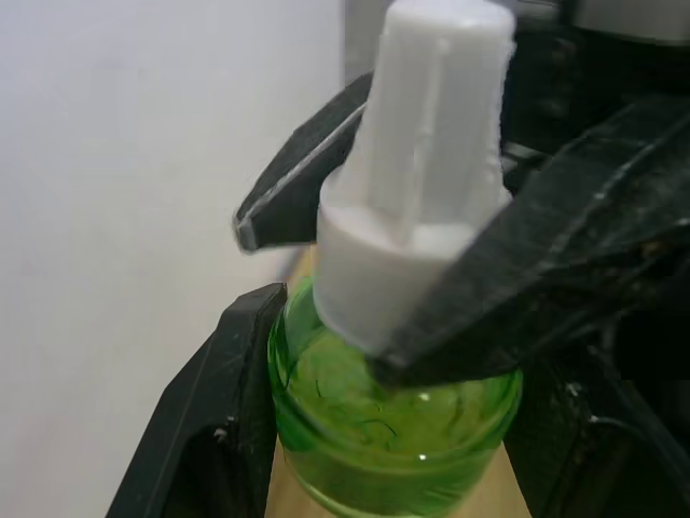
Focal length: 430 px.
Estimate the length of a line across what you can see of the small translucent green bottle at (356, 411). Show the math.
Actual span ≈ 4.0 cm
Edges: (270, 373), (486, 468)
Span in pixels = √((486 - 270)² + (468 - 373)²) = 236 px
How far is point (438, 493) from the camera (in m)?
0.070
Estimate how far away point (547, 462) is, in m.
0.064
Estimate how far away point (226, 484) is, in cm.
6.0
